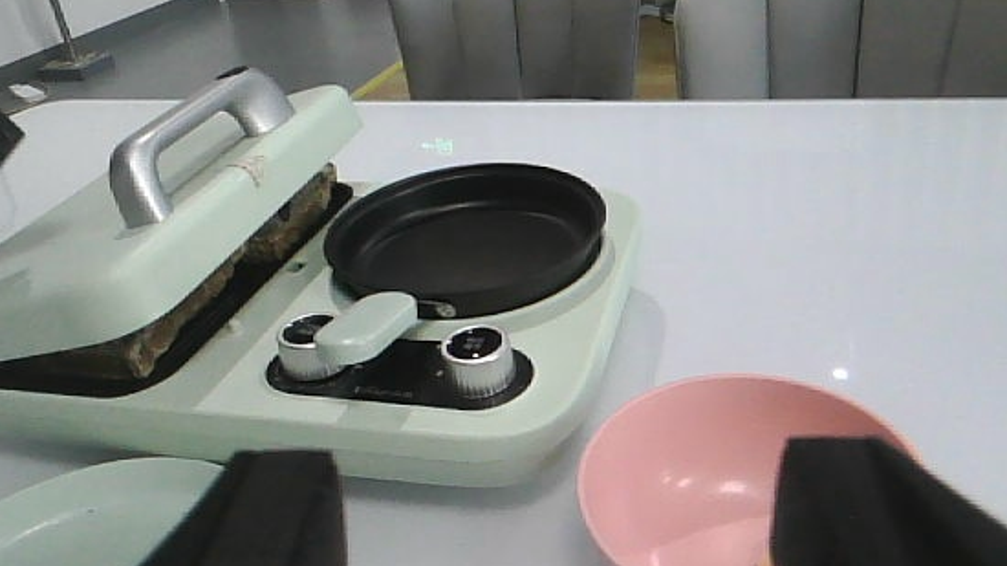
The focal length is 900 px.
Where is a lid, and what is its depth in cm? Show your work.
Location: (79, 279)
Edges: (110, 178), (196, 285)
Apparent span = √((196 - 110)² + (285 - 178)²) = 137 px
Physical span ≈ 6.6 cm
Distance from the camera = focal length · physical span / apparent span = 900 · 6.6 / 137 = 43.4 cm
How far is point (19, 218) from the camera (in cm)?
79.3
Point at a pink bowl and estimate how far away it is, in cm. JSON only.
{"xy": [678, 471], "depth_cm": 40.0}
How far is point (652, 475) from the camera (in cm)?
39.4
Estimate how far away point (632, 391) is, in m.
0.495
